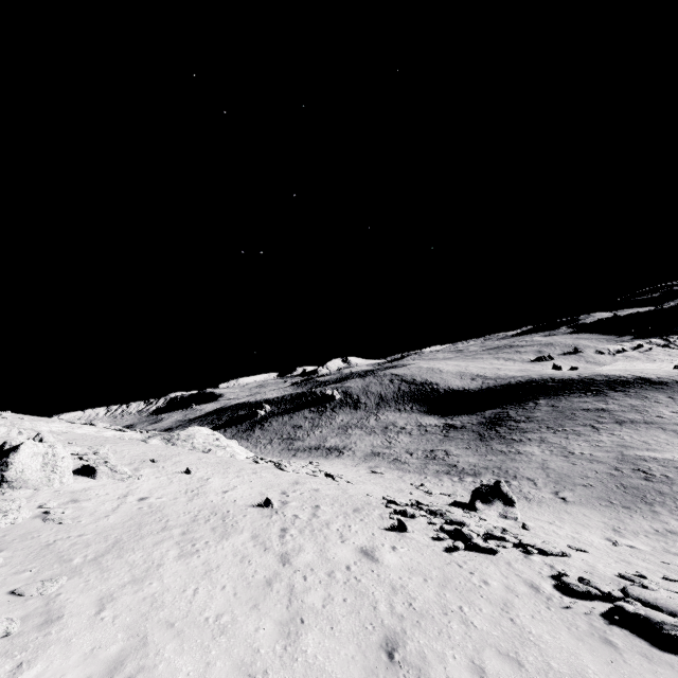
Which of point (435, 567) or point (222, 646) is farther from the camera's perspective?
point (435, 567)

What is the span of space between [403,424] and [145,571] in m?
68.8

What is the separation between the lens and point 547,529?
68.9 feet

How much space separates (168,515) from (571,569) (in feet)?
55.1

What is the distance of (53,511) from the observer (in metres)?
13.8

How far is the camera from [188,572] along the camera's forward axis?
10883mm

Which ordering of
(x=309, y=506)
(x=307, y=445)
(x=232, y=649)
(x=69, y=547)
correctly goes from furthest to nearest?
(x=307, y=445), (x=309, y=506), (x=69, y=547), (x=232, y=649)

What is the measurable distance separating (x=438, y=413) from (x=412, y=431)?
14.7m

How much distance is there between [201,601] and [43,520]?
27.0 ft

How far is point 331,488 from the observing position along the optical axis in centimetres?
2373

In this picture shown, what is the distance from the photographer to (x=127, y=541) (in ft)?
40.6

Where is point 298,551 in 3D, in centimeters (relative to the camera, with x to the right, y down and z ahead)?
(-153, 799, 1276)

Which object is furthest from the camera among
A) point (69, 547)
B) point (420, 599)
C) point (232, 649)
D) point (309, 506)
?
point (309, 506)

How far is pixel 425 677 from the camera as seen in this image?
7.50 m

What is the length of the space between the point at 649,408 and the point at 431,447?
31.5 m

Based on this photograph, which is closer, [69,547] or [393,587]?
[393,587]

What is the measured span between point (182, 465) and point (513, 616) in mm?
21690

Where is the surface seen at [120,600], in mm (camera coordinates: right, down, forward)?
(-5934, 7083, 9195)

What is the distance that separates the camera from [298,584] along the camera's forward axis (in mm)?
10688

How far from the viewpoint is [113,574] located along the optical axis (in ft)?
33.8

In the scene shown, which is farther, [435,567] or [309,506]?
[309,506]

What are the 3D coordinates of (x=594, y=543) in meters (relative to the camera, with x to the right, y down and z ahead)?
(13.99, 11.21, 18.53)

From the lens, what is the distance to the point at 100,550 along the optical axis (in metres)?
11.6
